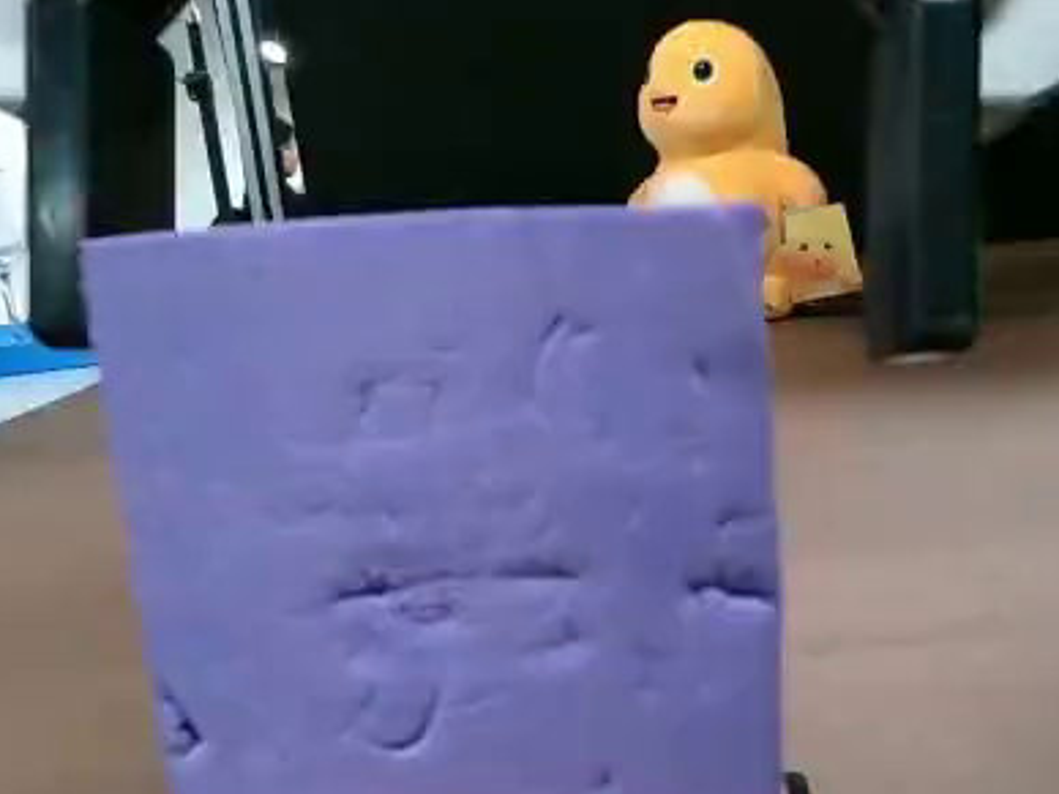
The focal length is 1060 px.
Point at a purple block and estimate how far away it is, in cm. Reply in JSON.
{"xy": [443, 462], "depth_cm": 9.3}
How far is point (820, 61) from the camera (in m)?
1.26
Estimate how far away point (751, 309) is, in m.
0.09
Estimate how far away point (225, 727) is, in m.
0.10
